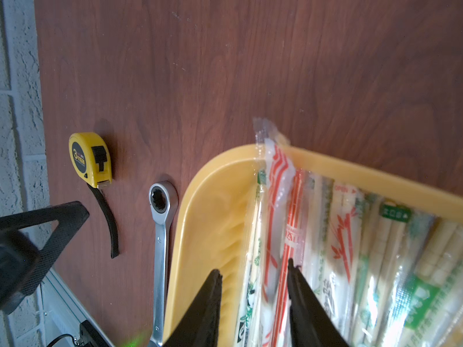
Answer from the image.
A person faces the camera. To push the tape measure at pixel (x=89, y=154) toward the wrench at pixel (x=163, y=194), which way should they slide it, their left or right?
left
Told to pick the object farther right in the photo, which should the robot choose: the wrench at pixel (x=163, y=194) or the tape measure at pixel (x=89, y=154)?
the wrench
